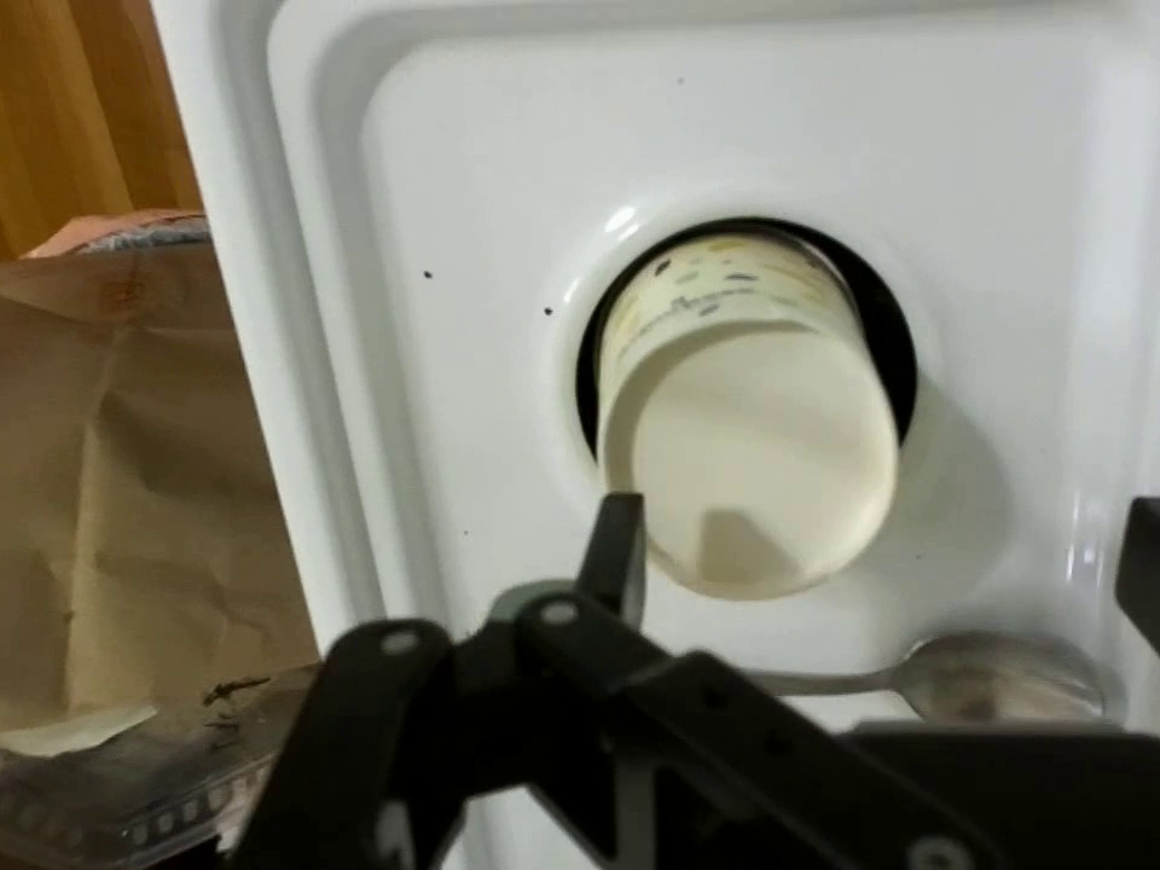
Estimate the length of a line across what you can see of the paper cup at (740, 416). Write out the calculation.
Physical span ≈ 5.8 cm
Endpoints: (601, 468), (873, 368)
Span in the image = √((873 - 601)² + (468 - 368)²) = 290 px
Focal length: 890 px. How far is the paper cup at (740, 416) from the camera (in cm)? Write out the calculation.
Depth = focal length × physical span / span in the image = 890 × 5.8 / 290 = 17.8 cm
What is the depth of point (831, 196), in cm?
24.4
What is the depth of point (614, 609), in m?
0.12
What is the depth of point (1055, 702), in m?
0.27
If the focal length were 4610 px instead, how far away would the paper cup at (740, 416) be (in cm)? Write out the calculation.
Depth = focal length × physical span / span in the image = 4610 × 5.8 / 290 = 92.2 cm
